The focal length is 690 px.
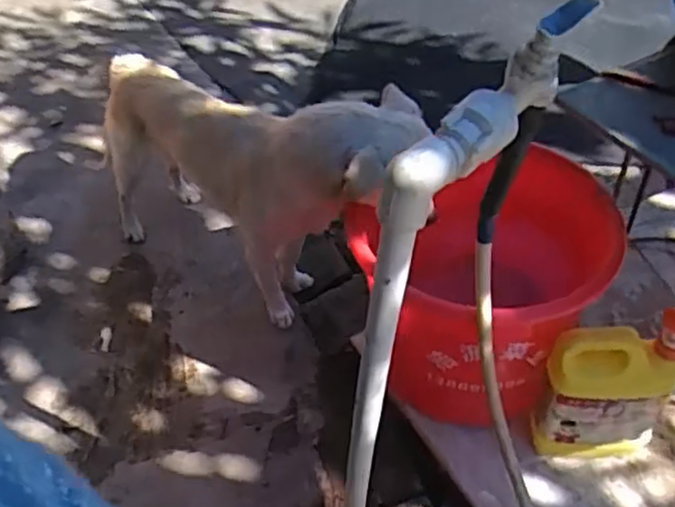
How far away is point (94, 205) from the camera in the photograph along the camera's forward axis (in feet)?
4.527

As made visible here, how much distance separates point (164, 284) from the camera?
1.208 metres

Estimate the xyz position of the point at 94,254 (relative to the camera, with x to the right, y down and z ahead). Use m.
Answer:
(-0.443, 0.002, 1.265)

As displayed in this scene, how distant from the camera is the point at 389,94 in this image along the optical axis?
0.847 m

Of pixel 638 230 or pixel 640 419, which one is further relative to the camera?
pixel 638 230

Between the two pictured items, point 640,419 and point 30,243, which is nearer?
point 640,419

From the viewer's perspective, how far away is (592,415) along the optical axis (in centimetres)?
81.5

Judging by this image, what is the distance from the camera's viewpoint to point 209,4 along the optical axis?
2.064 meters

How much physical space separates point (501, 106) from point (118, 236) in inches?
39.64

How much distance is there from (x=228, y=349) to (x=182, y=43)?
3.567 ft

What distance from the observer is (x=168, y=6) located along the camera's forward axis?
201.8 centimetres

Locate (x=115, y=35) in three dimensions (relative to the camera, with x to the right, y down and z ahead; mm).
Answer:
(-602, -590, 1880)

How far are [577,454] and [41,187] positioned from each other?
3.765 ft

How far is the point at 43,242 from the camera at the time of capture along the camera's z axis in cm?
132.5

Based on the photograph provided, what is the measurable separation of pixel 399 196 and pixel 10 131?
1499 millimetres

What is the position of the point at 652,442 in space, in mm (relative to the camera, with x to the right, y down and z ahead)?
(408, 244, 899)

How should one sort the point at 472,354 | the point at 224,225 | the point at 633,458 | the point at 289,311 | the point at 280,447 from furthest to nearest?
the point at 224,225 > the point at 289,311 > the point at 280,447 > the point at 633,458 > the point at 472,354

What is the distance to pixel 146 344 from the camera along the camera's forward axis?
1.114m

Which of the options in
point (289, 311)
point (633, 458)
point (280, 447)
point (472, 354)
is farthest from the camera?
point (289, 311)

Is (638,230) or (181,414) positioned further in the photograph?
(638,230)

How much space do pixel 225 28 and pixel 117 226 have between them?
81.5 cm

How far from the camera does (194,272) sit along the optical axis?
48.47 inches

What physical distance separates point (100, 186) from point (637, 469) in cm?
111.4
